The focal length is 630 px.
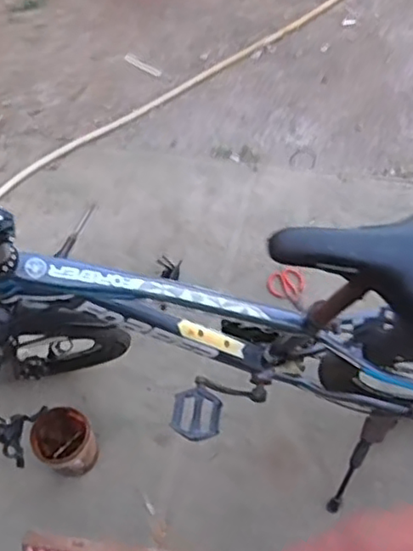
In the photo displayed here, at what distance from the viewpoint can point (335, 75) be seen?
210.5 centimetres

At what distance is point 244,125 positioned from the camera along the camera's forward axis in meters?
2.07

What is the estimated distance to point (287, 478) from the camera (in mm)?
1270

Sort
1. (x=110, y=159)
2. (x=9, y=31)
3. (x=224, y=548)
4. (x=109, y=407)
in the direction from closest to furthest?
(x=224, y=548), (x=109, y=407), (x=110, y=159), (x=9, y=31)

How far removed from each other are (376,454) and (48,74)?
5.533 feet

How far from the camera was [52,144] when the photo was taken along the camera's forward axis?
198.1 cm

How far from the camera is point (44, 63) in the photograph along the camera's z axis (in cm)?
225.2

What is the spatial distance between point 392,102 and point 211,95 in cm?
56.9

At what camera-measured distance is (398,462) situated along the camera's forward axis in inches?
51.12

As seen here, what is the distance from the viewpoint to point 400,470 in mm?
1293

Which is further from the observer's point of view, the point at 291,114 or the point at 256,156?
the point at 291,114

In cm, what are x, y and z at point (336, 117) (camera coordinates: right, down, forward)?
(40.8, -49.1, 202.0)

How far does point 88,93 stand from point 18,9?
57.9 centimetres

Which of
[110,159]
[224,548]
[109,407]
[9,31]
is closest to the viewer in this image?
[224,548]

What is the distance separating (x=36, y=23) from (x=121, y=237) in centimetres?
99.8

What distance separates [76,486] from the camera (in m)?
1.30

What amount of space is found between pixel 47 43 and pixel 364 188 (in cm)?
124.5

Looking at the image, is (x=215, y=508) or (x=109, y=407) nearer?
(x=215, y=508)

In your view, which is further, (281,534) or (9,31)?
(9,31)

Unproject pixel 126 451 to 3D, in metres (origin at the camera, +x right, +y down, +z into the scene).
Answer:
(-0.181, 0.396, 1.379)

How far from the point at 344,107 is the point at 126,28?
92.3 centimetres

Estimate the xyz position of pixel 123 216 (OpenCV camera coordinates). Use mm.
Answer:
(-233, -164, 1801)

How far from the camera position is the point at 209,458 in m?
1.35
